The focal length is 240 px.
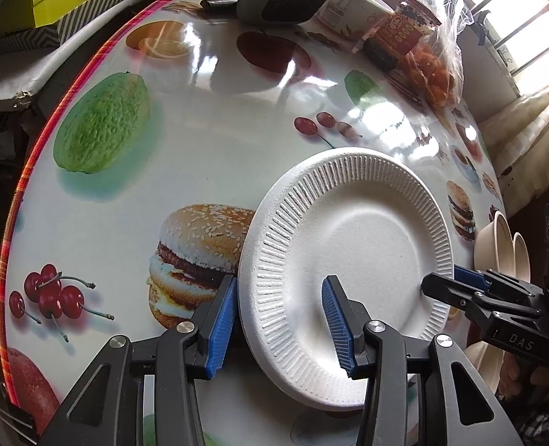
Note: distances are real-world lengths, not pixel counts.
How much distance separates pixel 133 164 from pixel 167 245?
56 millimetres

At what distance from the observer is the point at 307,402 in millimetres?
105

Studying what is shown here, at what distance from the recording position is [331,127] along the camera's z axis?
0.19 metres

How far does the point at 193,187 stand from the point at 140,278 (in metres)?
0.06

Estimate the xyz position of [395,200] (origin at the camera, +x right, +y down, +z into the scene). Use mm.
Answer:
(90, -17, 158)

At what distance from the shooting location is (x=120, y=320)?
0.330ft

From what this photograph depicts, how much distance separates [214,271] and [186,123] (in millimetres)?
100

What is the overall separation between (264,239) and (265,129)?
91mm

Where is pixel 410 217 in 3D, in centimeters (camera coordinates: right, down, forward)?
(10.5, -0.4, 16.1)

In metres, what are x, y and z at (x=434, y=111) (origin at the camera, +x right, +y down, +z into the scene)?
(0.289, -0.202, 0.318)

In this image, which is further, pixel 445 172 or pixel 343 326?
pixel 445 172

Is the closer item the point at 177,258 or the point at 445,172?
the point at 177,258

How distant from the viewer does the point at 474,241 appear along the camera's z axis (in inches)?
9.79

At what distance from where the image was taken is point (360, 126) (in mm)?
207

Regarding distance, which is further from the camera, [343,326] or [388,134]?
[388,134]

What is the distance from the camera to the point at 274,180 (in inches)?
6.13

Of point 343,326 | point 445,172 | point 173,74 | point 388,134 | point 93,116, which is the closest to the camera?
point 343,326

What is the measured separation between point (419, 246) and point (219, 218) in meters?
0.15

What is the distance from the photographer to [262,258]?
0.379 feet

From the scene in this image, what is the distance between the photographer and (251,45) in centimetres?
18.9

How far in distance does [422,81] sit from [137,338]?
1.584 ft

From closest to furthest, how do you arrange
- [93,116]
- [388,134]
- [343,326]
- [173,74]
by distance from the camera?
1. [343,326]
2. [93,116]
3. [173,74]
4. [388,134]

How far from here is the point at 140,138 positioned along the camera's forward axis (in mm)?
129
